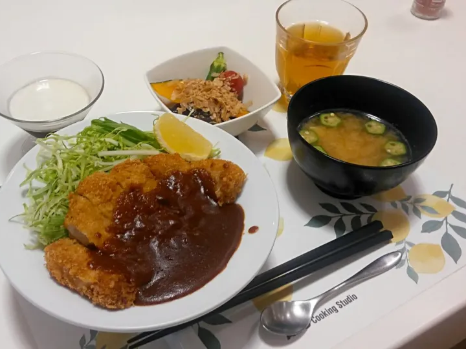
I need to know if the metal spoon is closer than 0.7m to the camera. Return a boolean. true
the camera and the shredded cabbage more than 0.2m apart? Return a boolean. true
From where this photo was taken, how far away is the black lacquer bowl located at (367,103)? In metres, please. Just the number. 0.548
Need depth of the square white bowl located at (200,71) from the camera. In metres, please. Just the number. 0.620
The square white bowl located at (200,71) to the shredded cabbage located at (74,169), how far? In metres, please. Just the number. 0.183
